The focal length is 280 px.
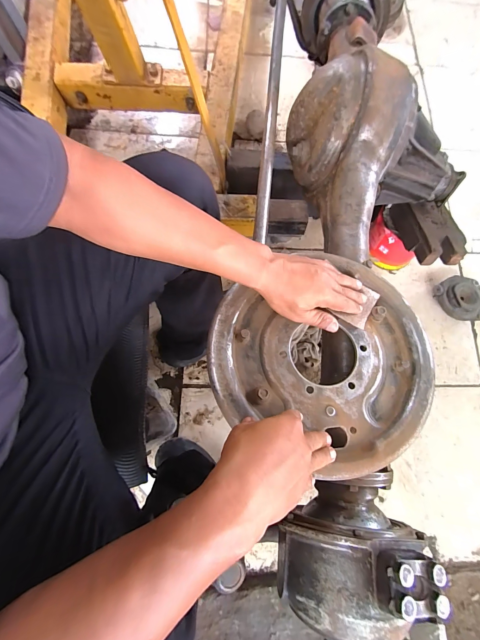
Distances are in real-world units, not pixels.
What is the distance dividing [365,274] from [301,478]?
11.96 inches

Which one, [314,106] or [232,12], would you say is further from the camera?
[232,12]

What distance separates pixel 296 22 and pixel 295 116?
0.390m

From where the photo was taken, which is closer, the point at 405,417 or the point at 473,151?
the point at 405,417

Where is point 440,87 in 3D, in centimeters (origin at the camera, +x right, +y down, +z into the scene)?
(73.4, -83.1, 100.4)

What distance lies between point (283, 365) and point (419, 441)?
1.824 feet

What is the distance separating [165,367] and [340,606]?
22.88 inches

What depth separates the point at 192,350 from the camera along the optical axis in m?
0.667

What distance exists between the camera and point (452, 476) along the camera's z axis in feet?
2.015

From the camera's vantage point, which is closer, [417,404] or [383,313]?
[417,404]

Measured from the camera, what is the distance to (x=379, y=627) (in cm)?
26.4

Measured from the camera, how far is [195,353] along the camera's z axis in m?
0.672

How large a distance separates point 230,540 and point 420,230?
0.664 meters

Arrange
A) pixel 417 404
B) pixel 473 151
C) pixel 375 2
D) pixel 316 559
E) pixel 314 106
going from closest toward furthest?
pixel 316 559, pixel 417 404, pixel 314 106, pixel 375 2, pixel 473 151

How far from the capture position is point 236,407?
13.07 inches

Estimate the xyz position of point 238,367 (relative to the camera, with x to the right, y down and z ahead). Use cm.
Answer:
(0.2, 6.5, 36.8)

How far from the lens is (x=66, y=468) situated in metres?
0.320

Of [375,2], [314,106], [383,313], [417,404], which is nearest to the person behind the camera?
[417,404]

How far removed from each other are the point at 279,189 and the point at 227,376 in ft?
2.025

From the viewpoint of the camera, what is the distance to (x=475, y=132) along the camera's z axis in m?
0.890

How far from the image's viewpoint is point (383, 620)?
0.860ft

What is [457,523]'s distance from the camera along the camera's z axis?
0.576 meters

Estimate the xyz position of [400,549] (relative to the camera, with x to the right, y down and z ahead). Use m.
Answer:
(0.180, 0.254, 0.285)
